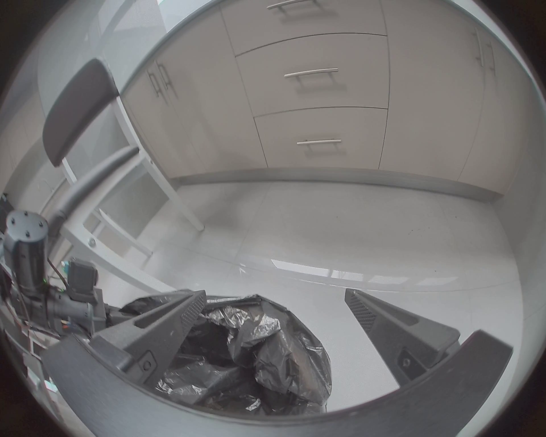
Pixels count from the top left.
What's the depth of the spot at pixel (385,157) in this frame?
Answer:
Looks like 16.5 in.
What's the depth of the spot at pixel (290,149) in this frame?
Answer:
Looks like 21.0 in.
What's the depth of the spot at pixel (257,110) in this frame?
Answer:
Looks like 17.6 in.
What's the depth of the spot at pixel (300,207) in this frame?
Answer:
Looks like 23.1 in.
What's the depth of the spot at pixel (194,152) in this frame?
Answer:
Looks like 26.6 in.
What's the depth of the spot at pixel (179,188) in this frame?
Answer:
Looks like 39.9 in.
